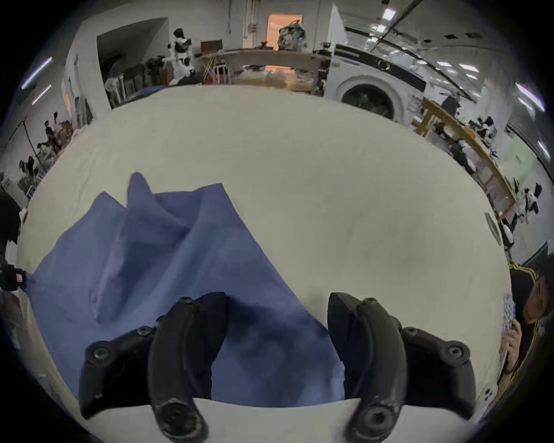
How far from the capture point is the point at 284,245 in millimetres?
142

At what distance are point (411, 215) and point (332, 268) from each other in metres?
0.15

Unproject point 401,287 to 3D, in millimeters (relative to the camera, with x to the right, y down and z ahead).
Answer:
(123, 66, 123)

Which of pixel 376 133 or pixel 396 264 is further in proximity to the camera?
pixel 376 133

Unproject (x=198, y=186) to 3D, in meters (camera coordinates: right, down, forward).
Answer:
(-0.090, -0.040, 0.172)

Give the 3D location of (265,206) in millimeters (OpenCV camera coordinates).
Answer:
(-12, -15, 164)

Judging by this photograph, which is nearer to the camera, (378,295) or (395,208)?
(378,295)

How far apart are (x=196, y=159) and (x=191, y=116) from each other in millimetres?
204

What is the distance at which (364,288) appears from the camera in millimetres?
124

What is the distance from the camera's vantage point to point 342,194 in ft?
0.60

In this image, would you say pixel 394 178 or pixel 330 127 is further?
pixel 330 127

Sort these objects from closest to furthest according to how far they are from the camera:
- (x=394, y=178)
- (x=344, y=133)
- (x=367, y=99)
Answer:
(x=394, y=178)
(x=344, y=133)
(x=367, y=99)

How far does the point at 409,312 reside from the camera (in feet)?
0.36

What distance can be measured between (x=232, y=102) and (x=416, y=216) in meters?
0.47

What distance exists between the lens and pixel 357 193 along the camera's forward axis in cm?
18.6

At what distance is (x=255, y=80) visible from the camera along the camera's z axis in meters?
1.15

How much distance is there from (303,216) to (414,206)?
0.18 m

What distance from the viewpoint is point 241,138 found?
0.23 metres

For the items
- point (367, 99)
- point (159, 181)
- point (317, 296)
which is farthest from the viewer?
point (367, 99)

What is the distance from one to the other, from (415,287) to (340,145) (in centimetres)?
24.0

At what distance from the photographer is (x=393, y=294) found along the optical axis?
120mm

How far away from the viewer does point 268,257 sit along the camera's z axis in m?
0.14

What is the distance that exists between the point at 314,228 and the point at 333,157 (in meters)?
0.13
